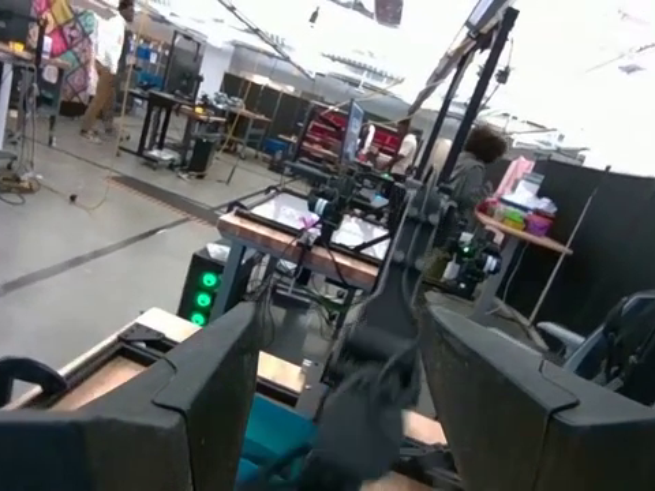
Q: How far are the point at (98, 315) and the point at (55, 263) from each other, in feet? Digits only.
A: 2.1
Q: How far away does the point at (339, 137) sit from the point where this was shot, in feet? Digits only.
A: 11.5
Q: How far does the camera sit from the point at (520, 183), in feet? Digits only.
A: 13.7
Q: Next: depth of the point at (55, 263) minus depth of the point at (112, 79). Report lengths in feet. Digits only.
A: -8.2
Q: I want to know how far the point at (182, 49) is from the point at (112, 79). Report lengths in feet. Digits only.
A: 3.0
